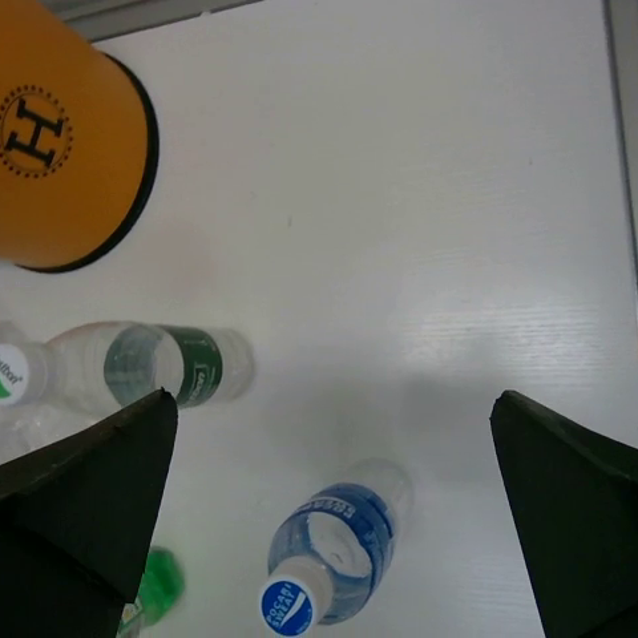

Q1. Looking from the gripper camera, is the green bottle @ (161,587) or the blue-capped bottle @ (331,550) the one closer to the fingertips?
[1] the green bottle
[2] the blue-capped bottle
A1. [2]

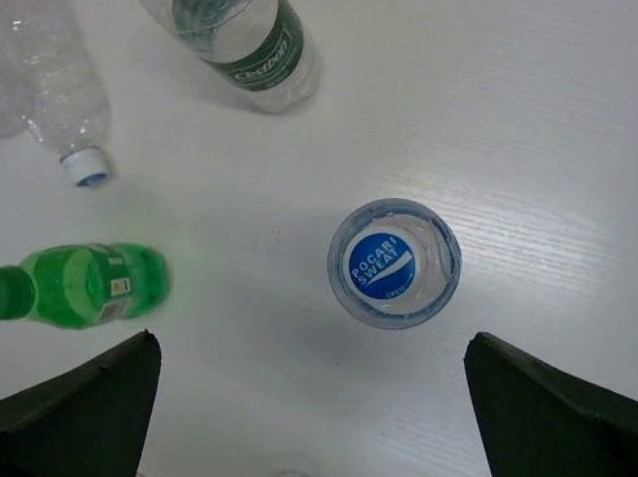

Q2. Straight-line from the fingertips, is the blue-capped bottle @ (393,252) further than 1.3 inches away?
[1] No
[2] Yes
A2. [2]

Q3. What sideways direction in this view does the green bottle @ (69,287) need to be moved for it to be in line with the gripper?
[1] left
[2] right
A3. [2]

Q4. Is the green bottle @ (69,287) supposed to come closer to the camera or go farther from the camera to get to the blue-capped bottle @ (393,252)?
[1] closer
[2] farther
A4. [1]

